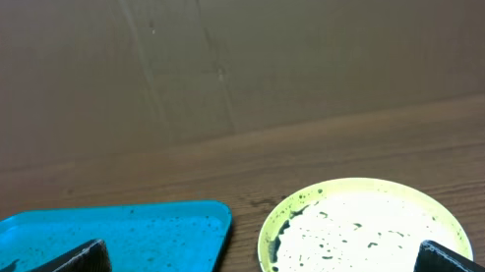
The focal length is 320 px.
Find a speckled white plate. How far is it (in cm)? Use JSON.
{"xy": [345, 230], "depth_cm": 32.7}
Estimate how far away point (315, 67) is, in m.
0.560
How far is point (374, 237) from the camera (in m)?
0.312
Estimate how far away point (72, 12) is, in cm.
57.5
